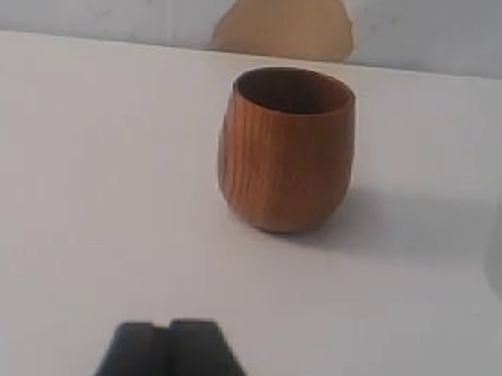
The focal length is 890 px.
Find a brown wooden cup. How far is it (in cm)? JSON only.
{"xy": [290, 122], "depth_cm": 46.0}
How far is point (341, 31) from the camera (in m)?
0.694
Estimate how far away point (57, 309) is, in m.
0.418
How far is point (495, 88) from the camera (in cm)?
69.2
